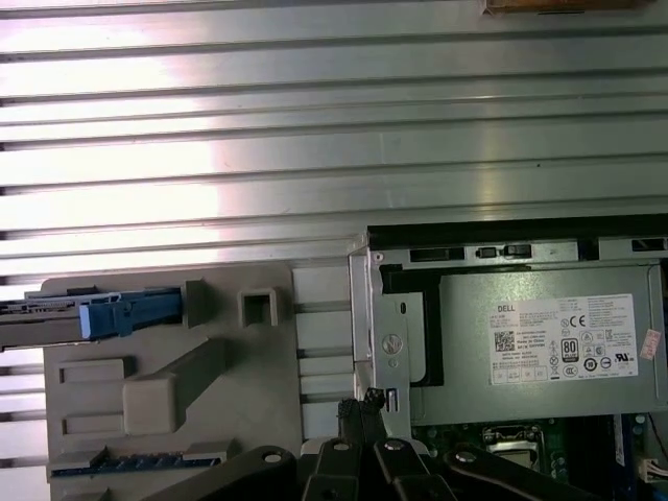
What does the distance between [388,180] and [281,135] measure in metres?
0.104

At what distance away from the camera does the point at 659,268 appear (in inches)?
8.37

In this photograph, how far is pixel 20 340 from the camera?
0.206 meters

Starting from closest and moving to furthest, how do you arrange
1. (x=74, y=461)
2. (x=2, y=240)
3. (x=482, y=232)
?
(x=482, y=232) < (x=74, y=461) < (x=2, y=240)

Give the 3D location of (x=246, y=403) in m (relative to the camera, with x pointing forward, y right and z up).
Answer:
(0.356, -0.075, -0.128)

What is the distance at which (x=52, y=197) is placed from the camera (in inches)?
14.27

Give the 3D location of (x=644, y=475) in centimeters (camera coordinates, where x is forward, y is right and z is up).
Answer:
(32.8, 24.9, -17.7)

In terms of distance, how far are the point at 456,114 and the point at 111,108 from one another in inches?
12.21

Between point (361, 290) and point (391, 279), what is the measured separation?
157 millimetres

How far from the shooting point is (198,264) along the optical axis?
0.363 meters

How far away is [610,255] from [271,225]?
25.3 centimetres

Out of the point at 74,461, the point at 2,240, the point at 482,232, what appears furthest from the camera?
the point at 2,240

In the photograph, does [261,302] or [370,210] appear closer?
[261,302]

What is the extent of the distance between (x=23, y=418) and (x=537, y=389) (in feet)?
1.344

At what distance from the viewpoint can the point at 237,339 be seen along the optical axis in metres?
0.357

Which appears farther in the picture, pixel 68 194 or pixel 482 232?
pixel 68 194

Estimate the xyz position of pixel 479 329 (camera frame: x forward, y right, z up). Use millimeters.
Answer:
(209, 74, -38)

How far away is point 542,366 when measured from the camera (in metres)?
0.209

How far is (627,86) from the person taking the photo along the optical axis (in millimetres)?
376

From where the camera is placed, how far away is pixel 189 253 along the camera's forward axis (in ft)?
1.192

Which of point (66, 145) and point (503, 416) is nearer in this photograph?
point (503, 416)

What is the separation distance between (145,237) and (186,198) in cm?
4.9

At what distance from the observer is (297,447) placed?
356mm
